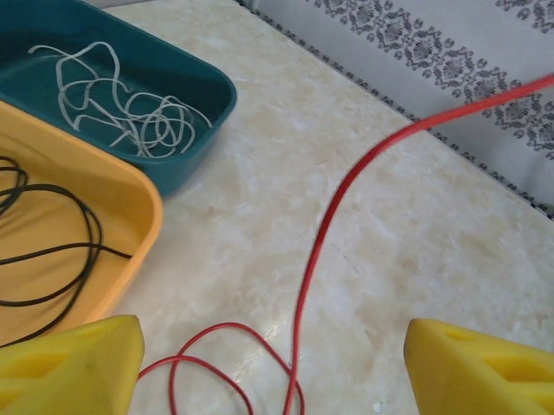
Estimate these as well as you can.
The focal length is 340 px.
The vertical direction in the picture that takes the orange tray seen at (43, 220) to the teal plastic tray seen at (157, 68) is up.
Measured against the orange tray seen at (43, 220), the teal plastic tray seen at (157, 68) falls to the right in the image.
